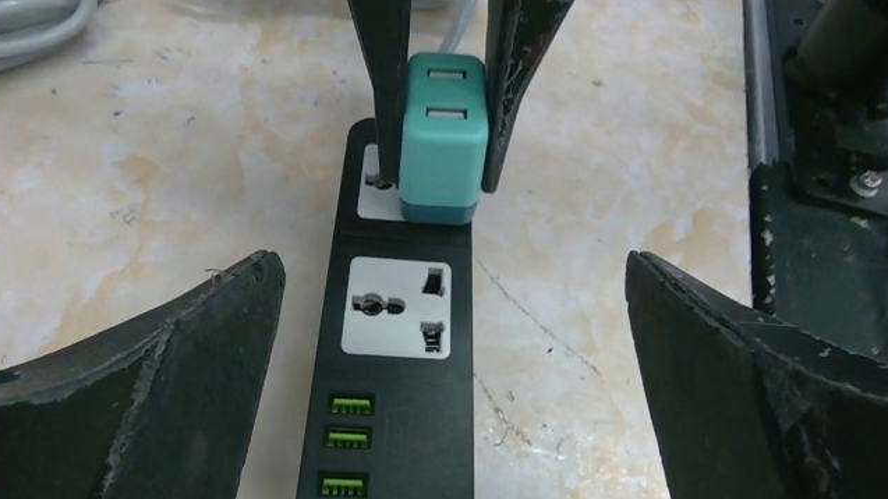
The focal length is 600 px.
Question: Next: overall length of the teal plug at (444, 142).
(a) 3.5 cm
(b) 5.7 cm
(c) 2.1 cm
Answer: (b) 5.7 cm

Question: How wide is the teal plug at (444, 142), so I know how far to open the claw?
(a) 17.6 cm
(b) 4.8 cm
(c) 9.2 cm
(d) 2.5 cm
Answer: (d) 2.5 cm

Question: Can you tell how far the black power strip at (391, 418) is from the camera?
(a) 24.3 cm
(b) 12.2 cm
(c) 17.2 cm
Answer: (c) 17.2 cm

